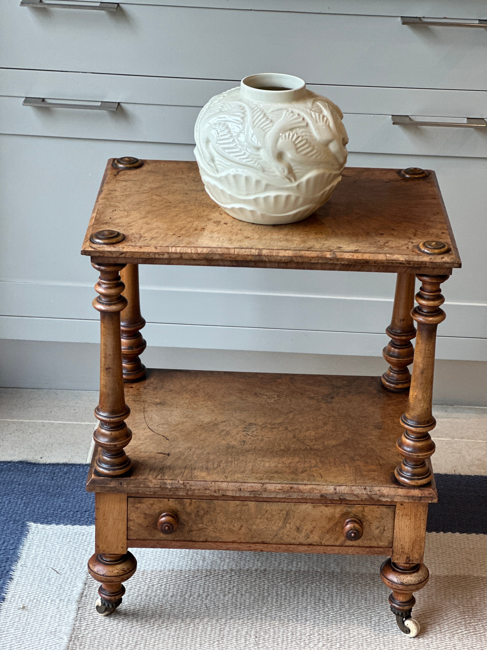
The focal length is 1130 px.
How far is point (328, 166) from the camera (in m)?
1.552
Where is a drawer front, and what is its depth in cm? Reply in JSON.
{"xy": [260, 522], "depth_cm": 172.6}
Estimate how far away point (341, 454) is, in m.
1.753
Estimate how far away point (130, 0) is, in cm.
196.7
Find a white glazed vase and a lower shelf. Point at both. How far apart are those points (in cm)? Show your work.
White glazed vase: pixel (270, 149), depth: about 151.3 cm
Lower shelf: pixel (264, 437), depth: about 178.7 cm
Difference across the image: about 41.3 cm
Depth difference = 178.7 - 151.3 = 27.4 cm
Total distance = sqrt(difference across the image^2 + depth difference^2) = sqrt(41.3^2 + 27.4^2) = 49.6 cm
